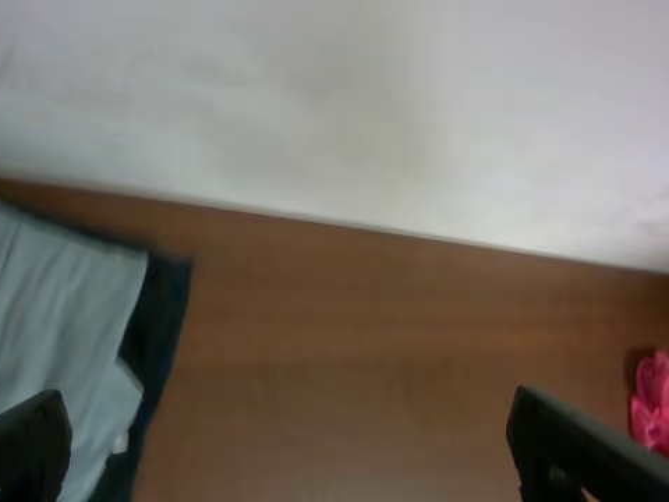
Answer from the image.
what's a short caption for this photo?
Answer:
fabric items on a brown wooden surface
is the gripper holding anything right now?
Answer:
no, there's nothing between its dark fingers.
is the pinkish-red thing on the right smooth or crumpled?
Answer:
crumpled
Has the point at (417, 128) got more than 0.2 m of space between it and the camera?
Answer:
Yes.
